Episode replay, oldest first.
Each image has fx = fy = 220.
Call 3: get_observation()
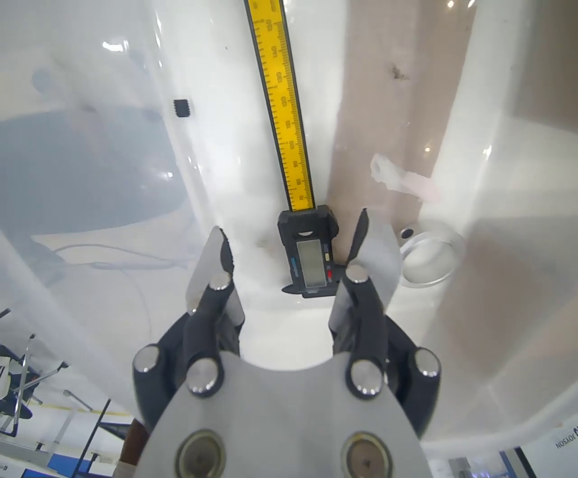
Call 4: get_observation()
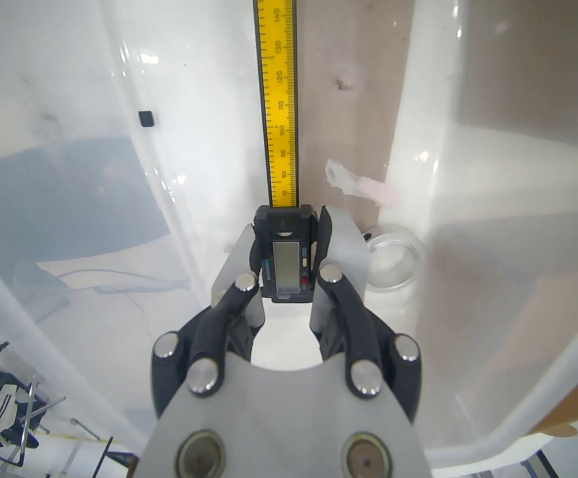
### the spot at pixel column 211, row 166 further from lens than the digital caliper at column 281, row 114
Yes.

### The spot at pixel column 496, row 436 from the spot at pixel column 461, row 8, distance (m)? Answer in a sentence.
Measured in 3D, the distance from the spot at pixel column 496, row 436 to the spot at pixel column 461, row 8 is 0.214 m.

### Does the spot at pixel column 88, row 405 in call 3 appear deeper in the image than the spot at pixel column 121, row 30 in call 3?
Yes.

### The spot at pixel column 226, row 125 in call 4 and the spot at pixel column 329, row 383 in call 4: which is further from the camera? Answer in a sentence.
Ranking the spot at pixel column 226, row 125 in call 4 and the spot at pixel column 329, row 383 in call 4 by depth, the farther comes out as the spot at pixel column 226, row 125 in call 4.

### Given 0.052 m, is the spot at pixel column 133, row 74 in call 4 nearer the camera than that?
No.

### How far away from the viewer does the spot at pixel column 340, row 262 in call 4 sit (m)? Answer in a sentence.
Seen from the camera, the spot at pixel column 340, row 262 in call 4 lies at a depth of 0.096 m.

